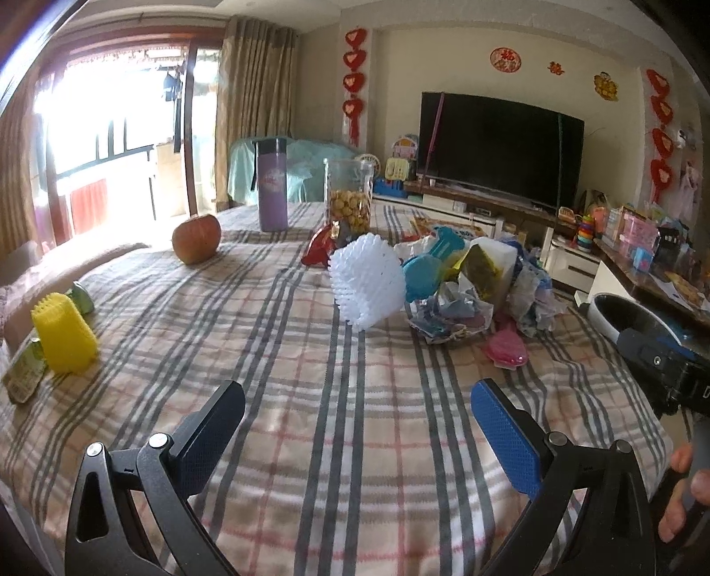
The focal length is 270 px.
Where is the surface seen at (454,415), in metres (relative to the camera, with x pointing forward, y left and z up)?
(0.183, -0.070, -0.083)

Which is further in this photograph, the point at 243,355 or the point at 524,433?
the point at 243,355

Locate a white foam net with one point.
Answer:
(368, 282)

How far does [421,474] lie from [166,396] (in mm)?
204

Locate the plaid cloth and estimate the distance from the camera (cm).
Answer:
(311,399), 20.3 cm

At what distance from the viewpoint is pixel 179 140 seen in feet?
8.081

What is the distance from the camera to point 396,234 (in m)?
0.563

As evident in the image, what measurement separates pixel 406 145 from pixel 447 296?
216.7 cm

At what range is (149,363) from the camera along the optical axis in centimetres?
20.8

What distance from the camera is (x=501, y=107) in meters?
1.299

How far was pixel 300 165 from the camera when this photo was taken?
1886 millimetres

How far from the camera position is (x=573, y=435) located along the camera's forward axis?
155mm

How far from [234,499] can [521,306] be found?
301 millimetres

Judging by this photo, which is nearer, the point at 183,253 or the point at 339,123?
the point at 183,253

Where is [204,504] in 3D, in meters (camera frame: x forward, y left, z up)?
(0.110, 0.093, -0.120)

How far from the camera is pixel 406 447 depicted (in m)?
0.160

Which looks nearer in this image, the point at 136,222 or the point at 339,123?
the point at 339,123

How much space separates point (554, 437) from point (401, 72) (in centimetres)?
260.0

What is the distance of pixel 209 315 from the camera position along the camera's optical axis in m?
0.285
